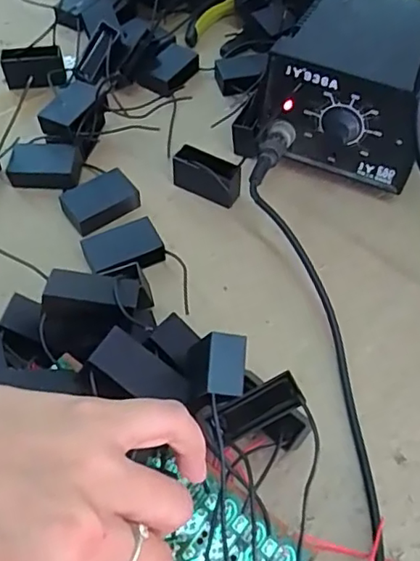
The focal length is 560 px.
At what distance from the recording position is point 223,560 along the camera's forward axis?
0.246 metres

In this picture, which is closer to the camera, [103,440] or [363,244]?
[103,440]

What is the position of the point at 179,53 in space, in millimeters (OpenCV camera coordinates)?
(-27, -200, 491)

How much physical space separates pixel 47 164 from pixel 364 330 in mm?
248

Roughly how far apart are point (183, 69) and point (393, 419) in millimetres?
330

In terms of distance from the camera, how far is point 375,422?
317mm

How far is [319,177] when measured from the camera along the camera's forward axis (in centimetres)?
42.4

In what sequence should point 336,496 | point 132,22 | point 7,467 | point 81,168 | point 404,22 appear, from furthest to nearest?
point 132,22, point 81,168, point 404,22, point 336,496, point 7,467

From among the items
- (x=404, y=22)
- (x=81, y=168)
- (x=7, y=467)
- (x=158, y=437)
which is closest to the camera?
(x=7, y=467)

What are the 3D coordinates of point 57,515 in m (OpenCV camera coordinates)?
(-0.045, 0.069, 0.168)

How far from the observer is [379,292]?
0.369 meters

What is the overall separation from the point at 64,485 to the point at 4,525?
1.9 cm

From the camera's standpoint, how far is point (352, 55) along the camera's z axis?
36.1cm

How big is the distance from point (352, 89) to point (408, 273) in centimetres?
12.9

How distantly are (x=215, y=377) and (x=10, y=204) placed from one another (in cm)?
23.9

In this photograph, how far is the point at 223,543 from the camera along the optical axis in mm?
250

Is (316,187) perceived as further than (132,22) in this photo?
No

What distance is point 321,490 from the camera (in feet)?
0.974

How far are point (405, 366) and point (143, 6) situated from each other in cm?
40.7

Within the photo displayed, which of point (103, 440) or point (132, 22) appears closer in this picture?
point (103, 440)

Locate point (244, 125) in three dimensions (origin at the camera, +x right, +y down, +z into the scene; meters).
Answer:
(0.026, -0.116, 0.419)

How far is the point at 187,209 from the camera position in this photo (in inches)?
16.16

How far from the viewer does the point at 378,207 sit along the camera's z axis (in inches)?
16.18
